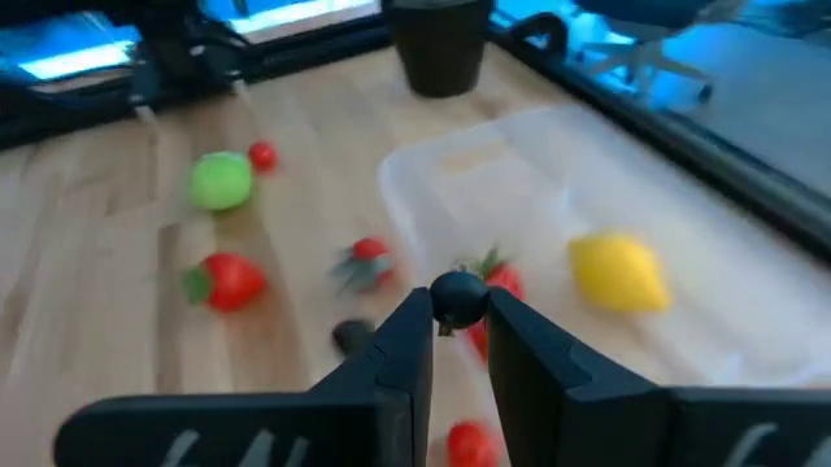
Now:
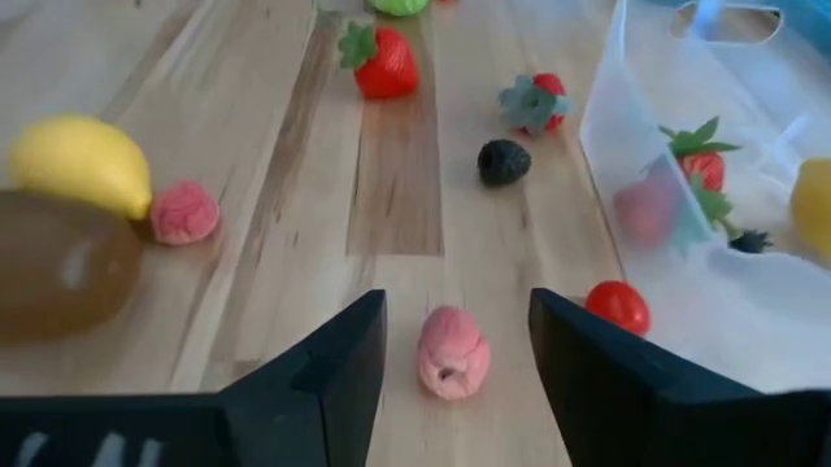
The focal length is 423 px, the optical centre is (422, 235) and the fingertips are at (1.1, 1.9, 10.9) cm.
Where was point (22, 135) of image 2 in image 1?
out of view
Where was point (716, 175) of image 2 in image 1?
[511, 285]
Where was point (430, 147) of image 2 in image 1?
[292, 336]
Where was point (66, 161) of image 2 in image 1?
out of view
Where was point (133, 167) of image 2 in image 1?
out of view
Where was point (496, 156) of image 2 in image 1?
[346, 335]
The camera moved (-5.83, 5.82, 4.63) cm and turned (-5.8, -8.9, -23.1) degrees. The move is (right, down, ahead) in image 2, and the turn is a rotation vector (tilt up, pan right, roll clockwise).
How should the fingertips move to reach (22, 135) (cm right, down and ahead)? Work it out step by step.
Match in image 1: out of view, so can't triangulate
Estimated depth: about 16.1 cm
Right of the camera: about -15.4 cm
Down from the camera: about -3.9 cm
From the fingertips = (right, down, depth) - fingertips = (-15.4, -3.9, 16.1) - (1.1, 1.9, 10.9) = (-16.5, -5.8, 5.2) cm
Between the fingers? no
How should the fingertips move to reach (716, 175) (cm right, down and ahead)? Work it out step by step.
Match in image 1: (511, 285)
Lens distortion: small
With the camera's turn undone = (511, 285) rotated by (5.8, 8.9, 23.1) degrees = (560, 289)
Parallax in x = 560 - 716 = -156 px
Pixels from centre = 560 - 422 = 138 px
Depth = (focal length * move right - pixels from centre * move ahead) / parallax = (423 * (-5.83) - 138 * 4.63) / (-156) = (-2466.09 - 638.94) / (-156) = -3105.03 / (-156) = 19.9 cm
Right of the camera: about 14.0 cm
Down from the camera: about -2.9 cm
From the fingertips = (right, down, depth) - fingertips = (14.0, -2.9, 19.9) - (1.1, 1.9, 10.9) = (12.9, -4.8, 9.0) cm
Between the fingers? no
